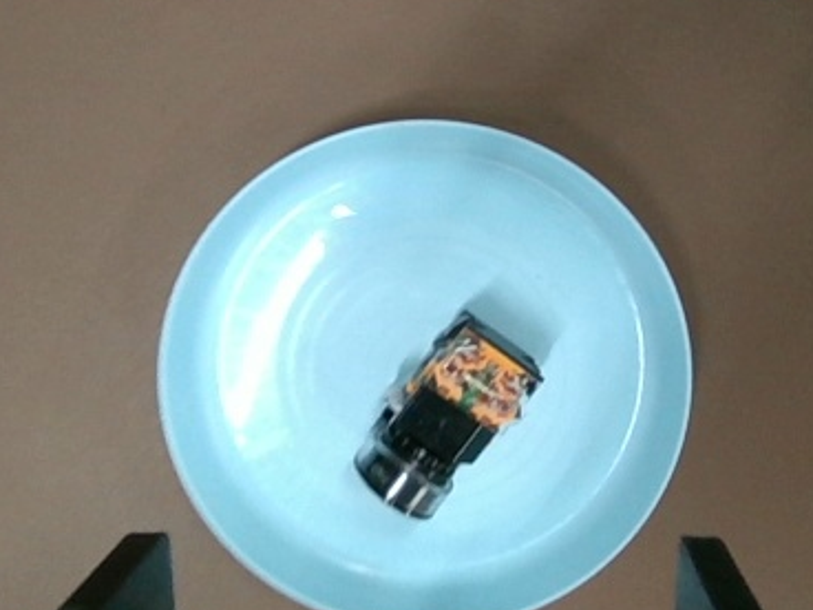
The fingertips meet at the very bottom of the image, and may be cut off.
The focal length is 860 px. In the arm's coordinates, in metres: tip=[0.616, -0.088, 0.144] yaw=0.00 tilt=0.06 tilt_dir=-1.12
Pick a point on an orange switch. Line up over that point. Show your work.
Orange switch: at (449, 418)
Where the gripper would land: (439, 396)
Error right in the picture: about 0.003 m
Error up in the picture: about -0.009 m
Picture right, in the arm's axes = (cos(yaw), sin(yaw)) = (cos(0.00), sin(0.00)) = (1.000, 0.000)
Picture up, in the arm's axes = (-sin(yaw), cos(yaw)) = (0.000, 1.000)
Move = error right * picture right + error up * picture up = 0.003 * (1.000, 0.000) + (-0.009) * (0.000, 1.000) = (0.003, -0.009) m
Goal = tip + move = (0.616, -0.088) + (0.003, -0.009) = (0.619, -0.097) m
Distance to move = sqrt(0.003^2 + (-0.009)^2) = 0.009 m
Lined up already (within 0.02 m)? 0.009 < 0.02, so yes
